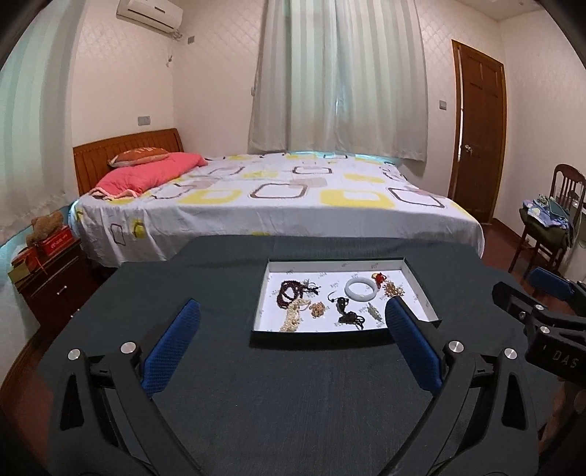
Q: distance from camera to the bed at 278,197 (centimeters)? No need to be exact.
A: 82 cm
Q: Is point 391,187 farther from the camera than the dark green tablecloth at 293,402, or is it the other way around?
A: Point 391,187
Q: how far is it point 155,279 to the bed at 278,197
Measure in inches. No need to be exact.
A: 20 in
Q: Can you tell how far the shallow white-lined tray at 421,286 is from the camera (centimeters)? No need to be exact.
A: 41 cm
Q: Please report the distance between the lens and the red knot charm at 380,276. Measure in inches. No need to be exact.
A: 19 in
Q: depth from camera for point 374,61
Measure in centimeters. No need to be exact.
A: 147 cm
